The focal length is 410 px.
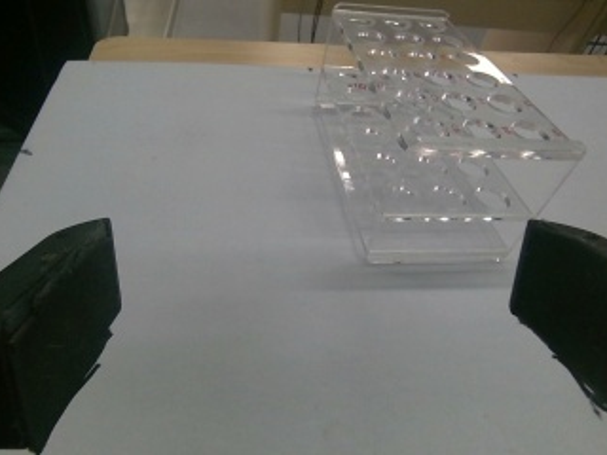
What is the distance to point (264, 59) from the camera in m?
0.407

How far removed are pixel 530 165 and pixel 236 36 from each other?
210.0 centimetres

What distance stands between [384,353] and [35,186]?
7.98 inches

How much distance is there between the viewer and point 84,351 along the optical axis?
0.232 feet

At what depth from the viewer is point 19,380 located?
0.179 feet

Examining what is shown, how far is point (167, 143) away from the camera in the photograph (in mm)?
262

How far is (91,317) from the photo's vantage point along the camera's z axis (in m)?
0.073

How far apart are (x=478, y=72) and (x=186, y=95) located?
19.9 cm

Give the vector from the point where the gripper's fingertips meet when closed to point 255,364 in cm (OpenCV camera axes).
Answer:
(-2.1, 5.4, 5.5)

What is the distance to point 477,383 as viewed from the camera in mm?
177

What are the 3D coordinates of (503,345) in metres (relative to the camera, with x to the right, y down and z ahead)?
(0.090, 0.054, 0.193)

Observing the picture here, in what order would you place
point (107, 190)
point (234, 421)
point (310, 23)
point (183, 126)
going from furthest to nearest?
point (310, 23) → point (183, 126) → point (107, 190) → point (234, 421)

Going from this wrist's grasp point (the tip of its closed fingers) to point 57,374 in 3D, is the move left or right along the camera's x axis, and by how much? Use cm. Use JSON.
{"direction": "left", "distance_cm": 4.0}

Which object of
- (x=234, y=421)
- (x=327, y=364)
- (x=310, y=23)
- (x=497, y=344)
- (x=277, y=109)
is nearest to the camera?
(x=234, y=421)

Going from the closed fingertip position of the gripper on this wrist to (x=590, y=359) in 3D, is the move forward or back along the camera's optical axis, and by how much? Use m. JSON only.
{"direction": "back", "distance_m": 0.032}

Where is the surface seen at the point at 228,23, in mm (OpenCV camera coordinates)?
(-397, -1076, 2142)

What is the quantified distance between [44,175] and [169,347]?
136 mm

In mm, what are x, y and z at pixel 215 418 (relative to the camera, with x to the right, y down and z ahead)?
(-33, 71, 150)

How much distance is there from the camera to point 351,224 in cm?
23.3

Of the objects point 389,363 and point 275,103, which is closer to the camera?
point 389,363

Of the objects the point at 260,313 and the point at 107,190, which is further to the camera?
the point at 107,190

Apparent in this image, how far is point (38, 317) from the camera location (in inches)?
2.30

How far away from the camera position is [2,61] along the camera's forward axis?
1.040 meters

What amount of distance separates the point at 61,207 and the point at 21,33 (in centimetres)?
113.0

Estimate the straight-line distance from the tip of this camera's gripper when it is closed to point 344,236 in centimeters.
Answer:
11.6

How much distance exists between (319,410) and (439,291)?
88mm

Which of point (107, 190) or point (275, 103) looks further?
point (275, 103)
